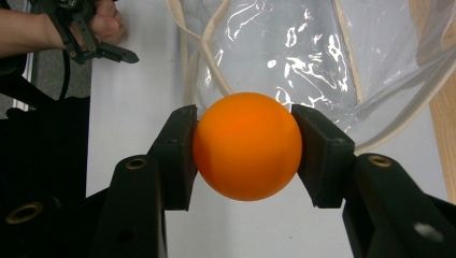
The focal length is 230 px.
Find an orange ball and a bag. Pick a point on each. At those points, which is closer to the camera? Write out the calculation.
Orange ball: pixel (247, 142), depth ≈ 8.6 cm
Bag: pixel (352, 58), depth ≈ 33.5 cm
Comparison: 8.6 < 33.5
Closer: orange ball
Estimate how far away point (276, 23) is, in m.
0.360
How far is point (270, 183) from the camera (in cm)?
8.8
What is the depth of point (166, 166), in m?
0.078
